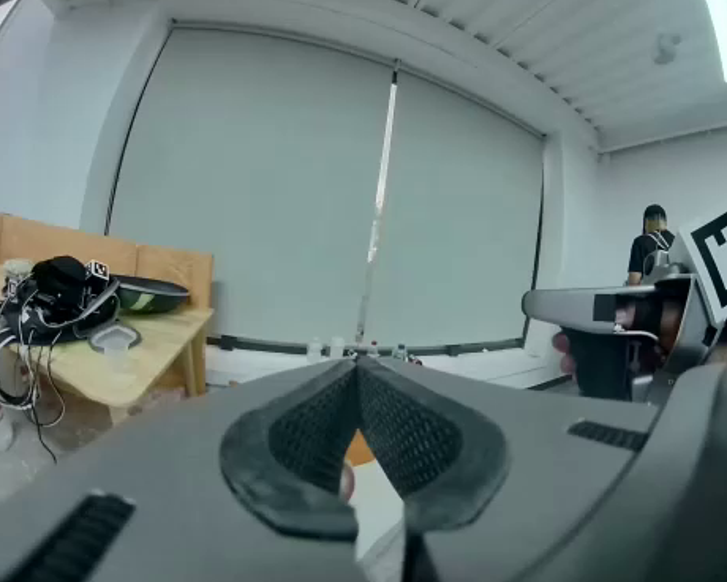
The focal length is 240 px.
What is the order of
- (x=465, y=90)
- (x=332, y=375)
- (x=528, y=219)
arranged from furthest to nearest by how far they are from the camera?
(x=528, y=219) > (x=465, y=90) > (x=332, y=375)

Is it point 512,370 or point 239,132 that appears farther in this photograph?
point 512,370

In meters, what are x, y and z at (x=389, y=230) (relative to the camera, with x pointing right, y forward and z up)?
(0.178, 1.558, 0.405)

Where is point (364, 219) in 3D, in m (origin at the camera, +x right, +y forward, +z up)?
(0.007, 1.492, 0.464)

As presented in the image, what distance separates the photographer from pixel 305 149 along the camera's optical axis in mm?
1290

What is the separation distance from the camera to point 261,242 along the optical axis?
52.73 inches

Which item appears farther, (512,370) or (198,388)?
(512,370)

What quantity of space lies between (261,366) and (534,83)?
3.19 metres

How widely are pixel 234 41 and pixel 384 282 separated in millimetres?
2035

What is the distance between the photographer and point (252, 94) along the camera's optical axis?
3.621 feet

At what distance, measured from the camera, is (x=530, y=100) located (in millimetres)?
1522

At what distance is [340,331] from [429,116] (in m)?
1.72

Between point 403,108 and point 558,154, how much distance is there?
69.50 inches

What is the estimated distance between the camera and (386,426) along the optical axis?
0.10m

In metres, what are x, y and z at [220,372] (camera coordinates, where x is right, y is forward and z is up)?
(-0.770, 1.193, -0.473)

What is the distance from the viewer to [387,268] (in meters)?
1.61

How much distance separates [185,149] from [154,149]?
22.7 centimetres

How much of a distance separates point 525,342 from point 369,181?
2.23m

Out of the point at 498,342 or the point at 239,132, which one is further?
the point at 498,342

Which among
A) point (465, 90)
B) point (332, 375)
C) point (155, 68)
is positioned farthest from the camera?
point (465, 90)

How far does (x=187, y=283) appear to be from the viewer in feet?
3.42

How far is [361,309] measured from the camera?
161.3 centimetres

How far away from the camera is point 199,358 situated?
3.586 ft
